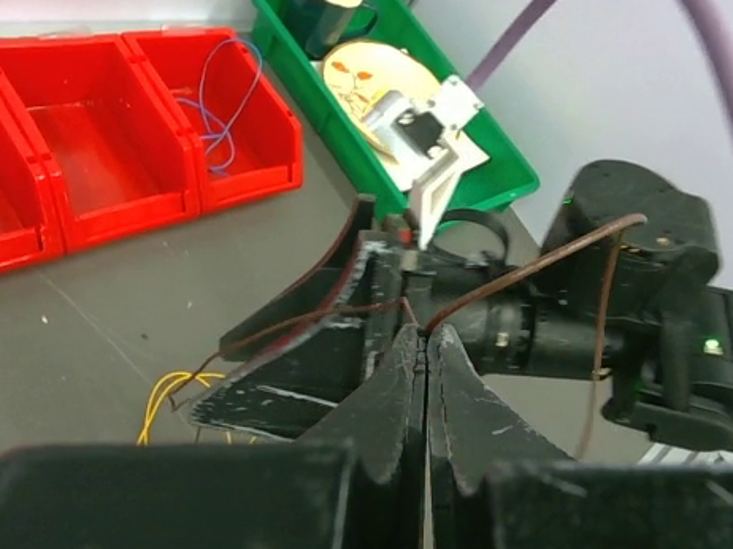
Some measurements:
Is the spot at column 505, row 0 further back in the scene than the spot at column 606, row 330?

yes

Compute the depth of the spot at column 549, row 205 in camera coordinates. Answer in millimetres.

870 mm

For the log: distance between the spot at column 327, row 181 and the spot at column 440, row 403? Answer in millimetres.

646 mm

The spot at column 440, row 403 or the spot at column 327, row 181: which one is farther away from the camera?

the spot at column 327, row 181

In this picture, how far from the camera is the spot at column 232, row 76? Answer in millimetres.

673 mm

